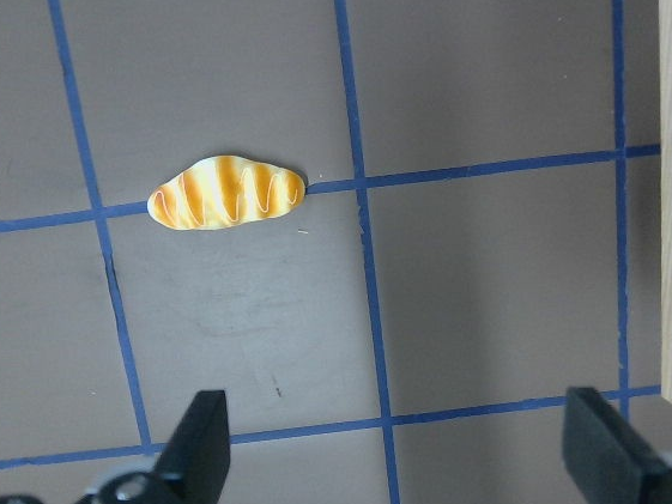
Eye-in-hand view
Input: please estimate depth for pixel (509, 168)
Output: That's 19.9 inches.
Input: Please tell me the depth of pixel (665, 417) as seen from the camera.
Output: Somewhere near 21.7 inches.
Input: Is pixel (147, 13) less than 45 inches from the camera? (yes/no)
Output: yes
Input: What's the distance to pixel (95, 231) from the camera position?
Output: Roughly 20.3 inches from the viewpoint.
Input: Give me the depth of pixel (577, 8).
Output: 18.8 inches or so.
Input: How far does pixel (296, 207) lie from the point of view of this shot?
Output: The depth is 20.1 inches.
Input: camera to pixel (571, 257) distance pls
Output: 20.5 inches or so.
